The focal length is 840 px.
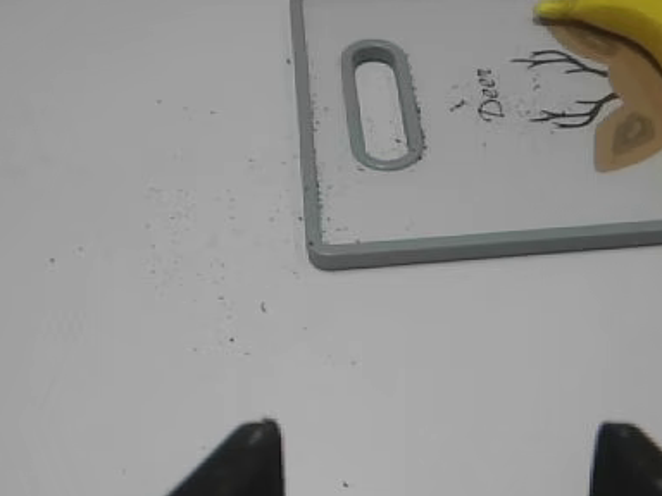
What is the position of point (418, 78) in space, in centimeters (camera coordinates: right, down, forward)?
(5.2, -10.1, 50.1)

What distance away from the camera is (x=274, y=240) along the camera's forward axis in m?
0.436

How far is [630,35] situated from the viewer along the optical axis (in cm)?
49.4

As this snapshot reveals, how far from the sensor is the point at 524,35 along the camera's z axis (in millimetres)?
520

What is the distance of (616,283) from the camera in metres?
0.404

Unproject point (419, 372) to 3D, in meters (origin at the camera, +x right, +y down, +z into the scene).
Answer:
(0.040, 0.057, 0.381)

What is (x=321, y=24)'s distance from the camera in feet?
1.769

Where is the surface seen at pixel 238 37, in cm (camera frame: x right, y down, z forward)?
(-5.7, -13.2, 54.4)

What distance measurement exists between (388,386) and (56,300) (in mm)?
166

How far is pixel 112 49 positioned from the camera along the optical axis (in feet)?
1.784

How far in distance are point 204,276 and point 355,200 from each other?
3.39 inches

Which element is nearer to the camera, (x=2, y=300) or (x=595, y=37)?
(x=2, y=300)

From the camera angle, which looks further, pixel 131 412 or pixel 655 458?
pixel 131 412

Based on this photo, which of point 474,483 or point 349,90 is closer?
point 474,483

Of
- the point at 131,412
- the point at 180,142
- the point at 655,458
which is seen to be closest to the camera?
the point at 655,458

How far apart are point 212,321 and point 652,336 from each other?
0.207 m

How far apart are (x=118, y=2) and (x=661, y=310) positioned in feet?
1.295

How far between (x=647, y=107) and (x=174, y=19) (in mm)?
300

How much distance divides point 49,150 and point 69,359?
0.141 metres

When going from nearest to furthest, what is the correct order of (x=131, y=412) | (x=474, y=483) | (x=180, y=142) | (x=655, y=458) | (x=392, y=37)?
(x=655, y=458) → (x=474, y=483) → (x=131, y=412) → (x=180, y=142) → (x=392, y=37)

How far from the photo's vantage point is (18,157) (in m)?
0.487

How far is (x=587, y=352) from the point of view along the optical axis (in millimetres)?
380

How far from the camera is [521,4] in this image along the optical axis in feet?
1.777
